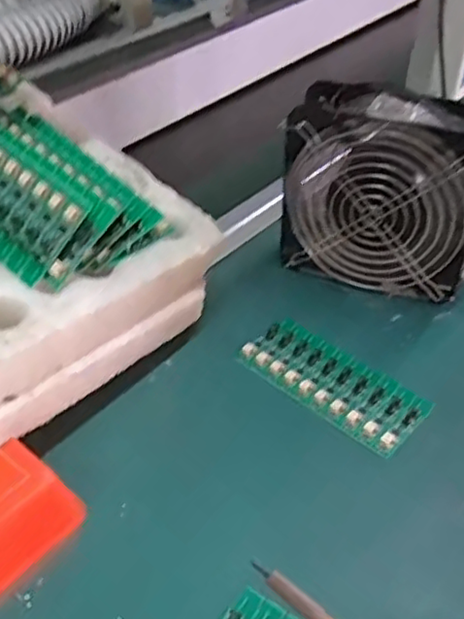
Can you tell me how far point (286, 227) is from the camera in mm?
541

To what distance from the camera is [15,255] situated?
40.1 cm

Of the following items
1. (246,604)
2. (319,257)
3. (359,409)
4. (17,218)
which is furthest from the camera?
(319,257)

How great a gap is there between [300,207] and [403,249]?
0.089m

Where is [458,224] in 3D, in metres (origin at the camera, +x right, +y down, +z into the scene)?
(0.169, -0.063, 0.478)

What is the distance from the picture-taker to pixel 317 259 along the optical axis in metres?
0.543

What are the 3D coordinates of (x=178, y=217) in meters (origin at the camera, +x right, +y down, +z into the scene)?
(-0.039, -0.067, 0.475)

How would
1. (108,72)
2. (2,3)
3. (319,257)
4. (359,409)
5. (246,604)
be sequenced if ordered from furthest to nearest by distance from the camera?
1. (108,72)
2. (2,3)
3. (319,257)
4. (359,409)
5. (246,604)

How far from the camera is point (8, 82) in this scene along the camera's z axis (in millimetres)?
513

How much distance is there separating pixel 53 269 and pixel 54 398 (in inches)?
3.12

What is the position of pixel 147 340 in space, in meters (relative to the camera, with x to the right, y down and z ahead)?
(-0.059, 0.022, 0.445)

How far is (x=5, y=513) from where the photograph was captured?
1.146 feet

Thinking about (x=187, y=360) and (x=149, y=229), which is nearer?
(x=149, y=229)

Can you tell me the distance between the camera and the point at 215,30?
1.021 m

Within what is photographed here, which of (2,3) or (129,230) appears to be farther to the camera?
(2,3)

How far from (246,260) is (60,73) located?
597mm

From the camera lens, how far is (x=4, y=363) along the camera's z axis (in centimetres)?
35.6

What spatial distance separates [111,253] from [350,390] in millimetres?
194

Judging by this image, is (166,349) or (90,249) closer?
(90,249)

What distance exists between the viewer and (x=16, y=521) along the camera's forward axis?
13.81 inches

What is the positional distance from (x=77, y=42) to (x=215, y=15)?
0.214 m

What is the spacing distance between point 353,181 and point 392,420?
18.1cm

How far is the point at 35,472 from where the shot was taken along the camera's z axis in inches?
14.37
